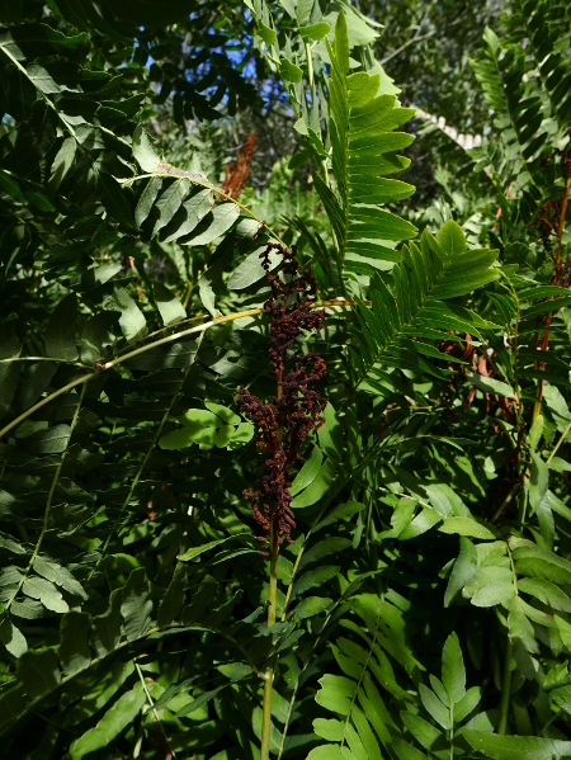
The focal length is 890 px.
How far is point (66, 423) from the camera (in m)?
0.697
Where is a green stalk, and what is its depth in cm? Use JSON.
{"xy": [505, 690], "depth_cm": 71.3}
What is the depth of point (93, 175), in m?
0.699
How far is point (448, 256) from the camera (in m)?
0.645
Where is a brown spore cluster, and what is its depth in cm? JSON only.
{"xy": [291, 393], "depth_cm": 67.5}
